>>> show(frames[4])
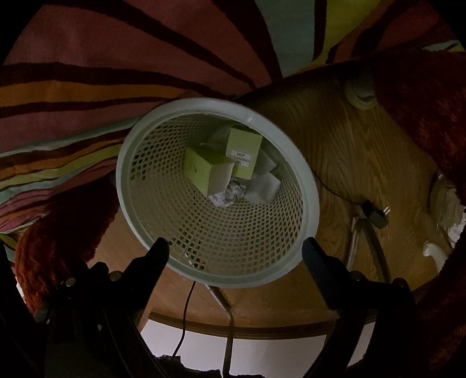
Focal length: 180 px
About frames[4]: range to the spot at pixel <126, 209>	0.219 meters.
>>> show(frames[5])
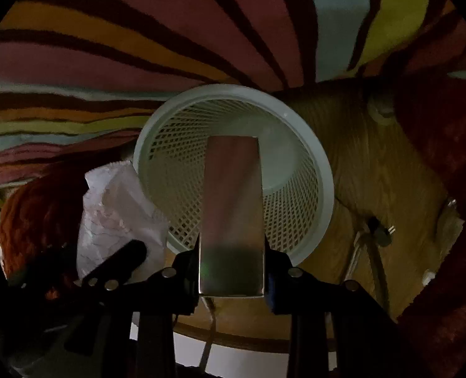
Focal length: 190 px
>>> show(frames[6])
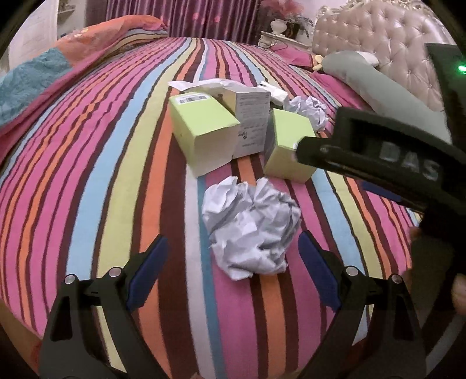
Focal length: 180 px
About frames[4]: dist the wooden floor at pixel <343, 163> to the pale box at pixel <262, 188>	0.198 meters.
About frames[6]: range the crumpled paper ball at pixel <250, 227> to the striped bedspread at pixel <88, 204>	0.164 meters.
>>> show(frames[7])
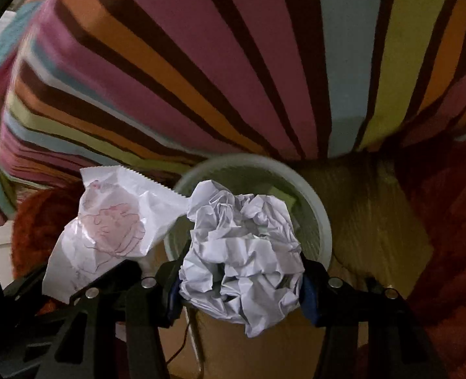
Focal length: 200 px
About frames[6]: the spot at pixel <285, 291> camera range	0.132 meters.
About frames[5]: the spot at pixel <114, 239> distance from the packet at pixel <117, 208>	0.022 meters.
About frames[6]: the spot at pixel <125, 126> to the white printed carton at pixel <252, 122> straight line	0.182 meters.
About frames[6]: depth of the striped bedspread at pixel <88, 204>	0.140 meters.
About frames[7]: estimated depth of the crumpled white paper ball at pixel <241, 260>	0.080 meters.
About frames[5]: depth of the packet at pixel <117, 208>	0.118 meters.
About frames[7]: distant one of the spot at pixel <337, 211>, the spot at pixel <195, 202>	The spot at pixel <337, 211>.
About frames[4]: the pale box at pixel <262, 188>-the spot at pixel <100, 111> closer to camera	The spot at pixel <100, 111>.
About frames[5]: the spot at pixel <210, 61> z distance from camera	0.112 meters.
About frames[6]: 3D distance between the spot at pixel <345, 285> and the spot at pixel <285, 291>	0.084 meters.
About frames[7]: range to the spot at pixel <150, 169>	0.244 meters.
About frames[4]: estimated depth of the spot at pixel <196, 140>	0.322 meters.
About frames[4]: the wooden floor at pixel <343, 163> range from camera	0.348 meters.
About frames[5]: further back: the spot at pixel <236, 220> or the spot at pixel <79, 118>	The spot at pixel <79, 118>.
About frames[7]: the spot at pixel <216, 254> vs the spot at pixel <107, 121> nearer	The spot at pixel <216, 254>.
